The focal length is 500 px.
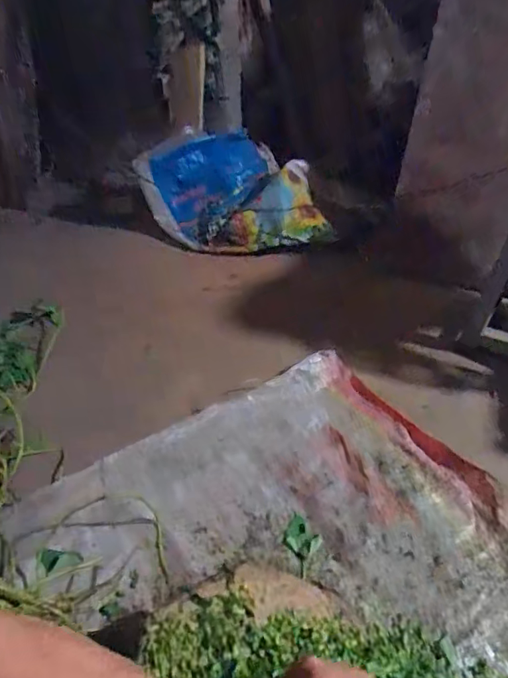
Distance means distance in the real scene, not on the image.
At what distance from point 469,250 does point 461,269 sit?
51 millimetres

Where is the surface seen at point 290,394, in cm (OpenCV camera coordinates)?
(8.2, 12.3, 110.0)

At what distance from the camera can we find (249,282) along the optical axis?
143.3 centimetres

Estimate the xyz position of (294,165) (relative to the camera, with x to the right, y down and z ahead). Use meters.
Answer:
(0.125, -0.532, 1.522)

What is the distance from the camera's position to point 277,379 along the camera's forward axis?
109.8cm

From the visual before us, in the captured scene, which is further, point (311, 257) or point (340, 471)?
point (311, 257)

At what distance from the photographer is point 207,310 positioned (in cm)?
145.0

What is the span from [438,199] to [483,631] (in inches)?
38.07

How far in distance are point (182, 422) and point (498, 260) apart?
0.82 metres

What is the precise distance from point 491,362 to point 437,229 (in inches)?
14.70

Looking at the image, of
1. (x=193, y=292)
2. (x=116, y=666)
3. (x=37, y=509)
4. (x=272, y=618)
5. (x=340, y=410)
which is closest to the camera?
(x=116, y=666)

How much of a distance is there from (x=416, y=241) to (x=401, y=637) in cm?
93.5

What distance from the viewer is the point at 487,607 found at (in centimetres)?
74.2

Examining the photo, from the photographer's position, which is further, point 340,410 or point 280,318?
point 280,318

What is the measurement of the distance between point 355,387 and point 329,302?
0.39m

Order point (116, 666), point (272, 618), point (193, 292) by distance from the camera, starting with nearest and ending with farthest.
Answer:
point (116, 666) < point (272, 618) < point (193, 292)

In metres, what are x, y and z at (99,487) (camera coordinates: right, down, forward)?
(-0.287, 0.275, 0.919)

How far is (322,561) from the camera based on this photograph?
0.80 metres

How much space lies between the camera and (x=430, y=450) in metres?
0.98

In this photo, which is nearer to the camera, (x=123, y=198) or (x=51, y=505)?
(x=51, y=505)

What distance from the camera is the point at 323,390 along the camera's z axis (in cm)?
108.9

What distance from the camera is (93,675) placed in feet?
1.11

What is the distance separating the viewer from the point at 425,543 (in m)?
0.83
